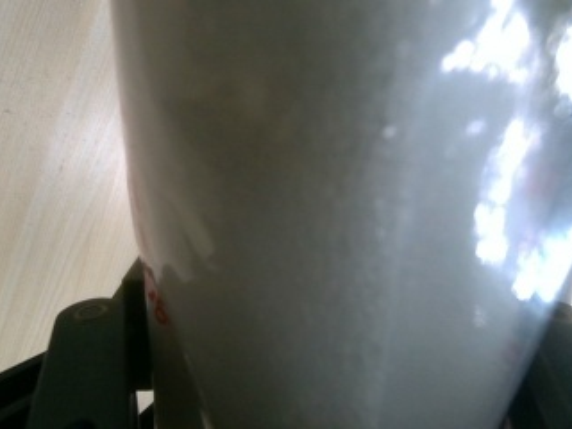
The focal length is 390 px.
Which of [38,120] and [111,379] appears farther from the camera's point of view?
[38,120]

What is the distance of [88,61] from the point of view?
0.713ft

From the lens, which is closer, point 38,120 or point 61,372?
point 61,372

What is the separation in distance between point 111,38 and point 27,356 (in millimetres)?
211

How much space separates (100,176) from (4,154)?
85 millimetres

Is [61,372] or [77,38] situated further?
[77,38]

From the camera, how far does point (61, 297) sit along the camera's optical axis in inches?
10.24

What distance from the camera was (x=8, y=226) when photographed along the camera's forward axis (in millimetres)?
194

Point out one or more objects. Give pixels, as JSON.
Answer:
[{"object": "bag", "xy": [347, 197]}]

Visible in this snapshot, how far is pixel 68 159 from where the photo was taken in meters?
0.225

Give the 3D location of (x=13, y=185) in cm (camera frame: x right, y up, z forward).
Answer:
(-14.0, 1.5, 19.0)

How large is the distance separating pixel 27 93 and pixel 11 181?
0.045 metres

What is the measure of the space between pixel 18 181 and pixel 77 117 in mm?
53

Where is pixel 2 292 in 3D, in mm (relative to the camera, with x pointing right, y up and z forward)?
(-157, -43, 204)

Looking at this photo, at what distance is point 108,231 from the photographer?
0.295 metres

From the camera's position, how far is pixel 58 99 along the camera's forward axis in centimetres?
20.2

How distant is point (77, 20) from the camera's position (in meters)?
0.199

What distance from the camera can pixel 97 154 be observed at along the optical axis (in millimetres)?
251
